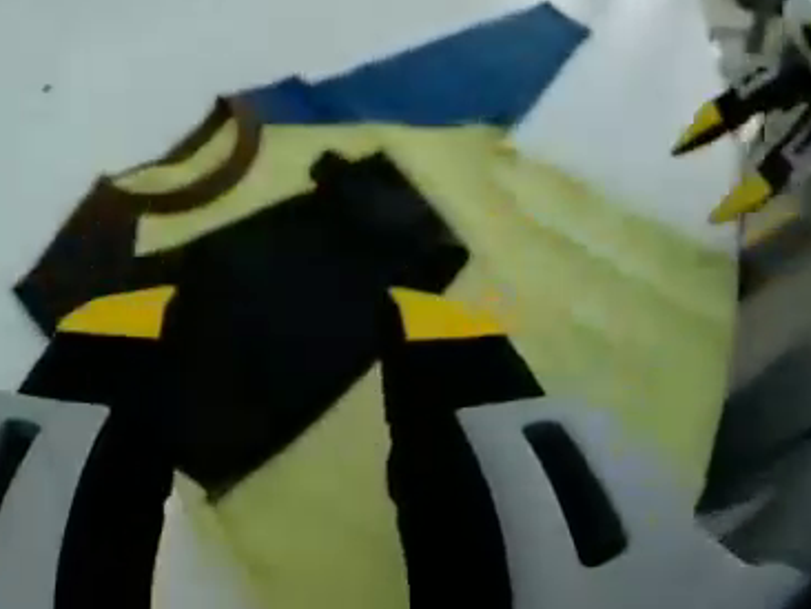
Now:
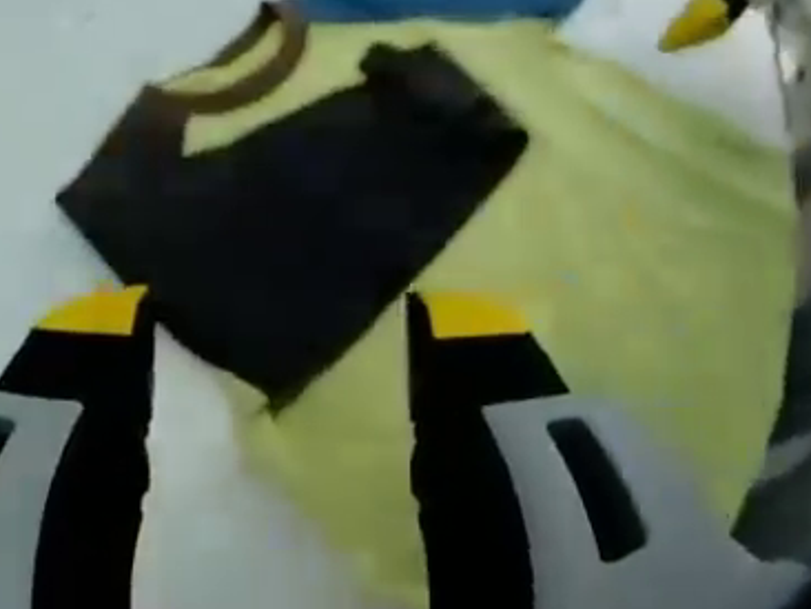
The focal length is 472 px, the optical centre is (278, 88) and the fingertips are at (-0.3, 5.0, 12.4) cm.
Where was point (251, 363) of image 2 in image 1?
[195, 459]
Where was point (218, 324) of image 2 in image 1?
[165, 422]
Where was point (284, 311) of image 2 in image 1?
[226, 413]
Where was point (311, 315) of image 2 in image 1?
[251, 418]
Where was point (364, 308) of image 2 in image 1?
[302, 411]
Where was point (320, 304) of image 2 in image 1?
[259, 408]
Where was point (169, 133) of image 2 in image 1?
[122, 231]
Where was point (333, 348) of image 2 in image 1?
[270, 448]
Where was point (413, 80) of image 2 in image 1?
[361, 193]
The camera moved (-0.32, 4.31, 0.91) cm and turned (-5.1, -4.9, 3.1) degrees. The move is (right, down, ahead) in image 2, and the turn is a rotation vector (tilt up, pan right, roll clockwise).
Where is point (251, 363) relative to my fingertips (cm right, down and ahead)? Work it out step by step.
In image 1: (195, 459)
Lens distortion: too large to triangulate
Estimated depth ≈ 17.8 cm
Right of the camera ≈ -1.2 cm
Down from the camera ≈ 11.9 cm
From the fingertips = (right, down, depth) - fingertips = (-1.2, 11.9, 17.8) - (-0.3, 5.0, 12.4) = (-0.9, 6.9, 5.4) cm
If I closed now, would that point be between the fingertips? no
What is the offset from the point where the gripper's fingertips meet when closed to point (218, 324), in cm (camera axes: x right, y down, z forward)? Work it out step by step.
In image 1: (165, 422)
Lens distortion: too large to triangulate
Estimated depth ≈ 19.3 cm
Right of the camera ≈ -2.7 cm
Down from the camera ≈ 10.7 cm
From the fingertips = (right, down, depth) - fingertips = (-2.7, 10.7, 19.3) - (-0.3, 5.0, 12.4) = (-2.4, 5.7, 6.9) cm
If I closed now, would that point be between the fingertips? no
